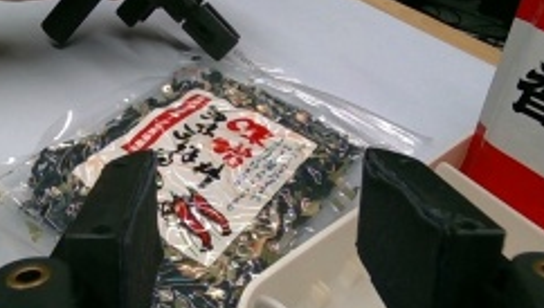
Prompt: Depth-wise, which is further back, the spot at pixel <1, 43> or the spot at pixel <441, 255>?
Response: the spot at pixel <1, 43>

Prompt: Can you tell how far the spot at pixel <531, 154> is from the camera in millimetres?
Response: 253mm

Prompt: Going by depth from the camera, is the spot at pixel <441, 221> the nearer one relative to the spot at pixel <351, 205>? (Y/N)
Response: Y

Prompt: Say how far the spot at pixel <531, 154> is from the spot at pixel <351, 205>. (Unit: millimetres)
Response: 95mm

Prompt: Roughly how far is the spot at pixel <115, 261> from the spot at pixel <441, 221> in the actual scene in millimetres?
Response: 49mm

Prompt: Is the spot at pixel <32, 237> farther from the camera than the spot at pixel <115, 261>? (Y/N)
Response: Y

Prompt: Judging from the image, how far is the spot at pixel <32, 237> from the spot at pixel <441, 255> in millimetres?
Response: 231mm

